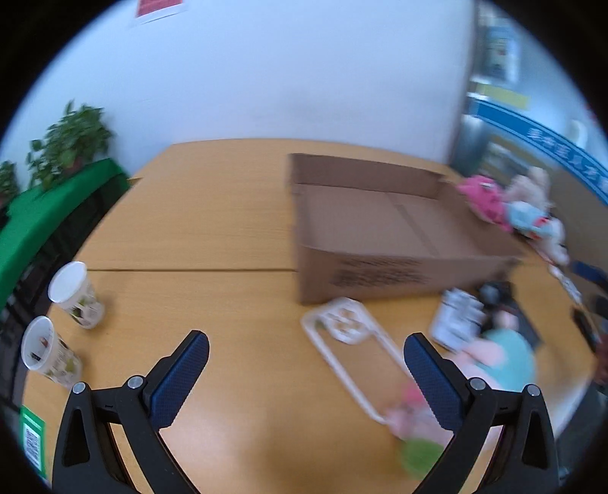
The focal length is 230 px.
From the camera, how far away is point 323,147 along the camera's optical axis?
0.826 meters

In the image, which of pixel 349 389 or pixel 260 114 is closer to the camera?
pixel 349 389

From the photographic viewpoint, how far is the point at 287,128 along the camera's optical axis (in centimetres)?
85.1

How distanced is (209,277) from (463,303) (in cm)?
36.5

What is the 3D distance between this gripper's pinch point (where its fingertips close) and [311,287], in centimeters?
13.9

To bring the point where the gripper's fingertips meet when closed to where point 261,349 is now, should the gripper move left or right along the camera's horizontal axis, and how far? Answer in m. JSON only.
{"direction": "left", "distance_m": 0.046}

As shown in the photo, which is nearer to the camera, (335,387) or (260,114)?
(335,387)

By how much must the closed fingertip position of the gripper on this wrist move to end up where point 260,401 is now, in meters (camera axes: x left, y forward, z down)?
(0.042, 0.062, 0.098)

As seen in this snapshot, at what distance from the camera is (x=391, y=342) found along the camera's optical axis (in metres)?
0.253

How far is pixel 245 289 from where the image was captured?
29.1cm

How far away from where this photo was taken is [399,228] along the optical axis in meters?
0.430

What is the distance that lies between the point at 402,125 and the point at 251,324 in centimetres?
105.6

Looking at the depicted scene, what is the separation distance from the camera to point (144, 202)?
0.427m

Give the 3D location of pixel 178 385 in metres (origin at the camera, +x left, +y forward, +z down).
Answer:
(0.050, 0.073, 0.048)

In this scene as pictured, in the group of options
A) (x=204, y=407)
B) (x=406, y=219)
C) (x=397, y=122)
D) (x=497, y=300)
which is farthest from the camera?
(x=397, y=122)

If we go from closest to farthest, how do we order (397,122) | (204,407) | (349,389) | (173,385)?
(173,385) < (204,407) < (349,389) < (397,122)

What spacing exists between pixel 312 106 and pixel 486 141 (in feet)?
2.707

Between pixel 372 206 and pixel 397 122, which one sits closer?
pixel 372 206

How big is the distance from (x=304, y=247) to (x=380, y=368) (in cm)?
15.6

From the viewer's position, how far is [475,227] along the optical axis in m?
0.402

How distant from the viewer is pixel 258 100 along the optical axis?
2.458ft

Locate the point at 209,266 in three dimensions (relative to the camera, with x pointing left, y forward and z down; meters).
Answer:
(0.135, 0.311, 0.006)

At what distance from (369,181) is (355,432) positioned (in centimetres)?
52.0

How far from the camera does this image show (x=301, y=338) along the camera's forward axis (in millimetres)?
249

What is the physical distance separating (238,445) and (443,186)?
26.01 inches

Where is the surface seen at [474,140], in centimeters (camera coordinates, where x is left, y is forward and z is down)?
(-83.5, 80.6, -60.1)

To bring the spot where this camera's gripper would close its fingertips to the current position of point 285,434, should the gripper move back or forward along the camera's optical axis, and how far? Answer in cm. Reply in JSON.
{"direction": "forward", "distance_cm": 4.0}
